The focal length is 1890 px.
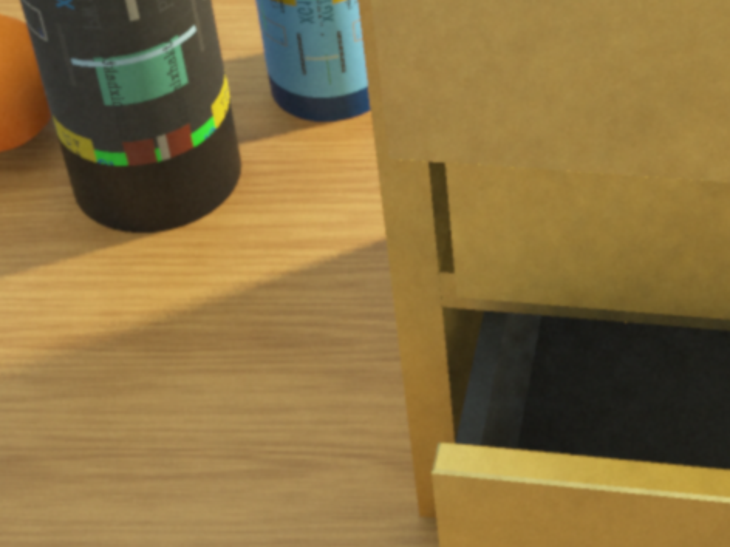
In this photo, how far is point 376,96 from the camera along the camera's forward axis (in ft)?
1.811

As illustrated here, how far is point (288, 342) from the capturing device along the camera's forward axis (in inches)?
30.18

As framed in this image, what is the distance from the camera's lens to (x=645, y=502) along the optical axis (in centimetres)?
55.9

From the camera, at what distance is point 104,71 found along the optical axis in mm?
755

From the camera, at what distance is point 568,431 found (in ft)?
2.275

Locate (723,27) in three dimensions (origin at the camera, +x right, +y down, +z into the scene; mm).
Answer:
(80, -55, 418)

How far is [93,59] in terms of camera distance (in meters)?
0.751

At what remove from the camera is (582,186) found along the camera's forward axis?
1.789 feet

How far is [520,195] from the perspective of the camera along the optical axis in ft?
1.814

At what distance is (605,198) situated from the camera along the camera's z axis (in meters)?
0.547
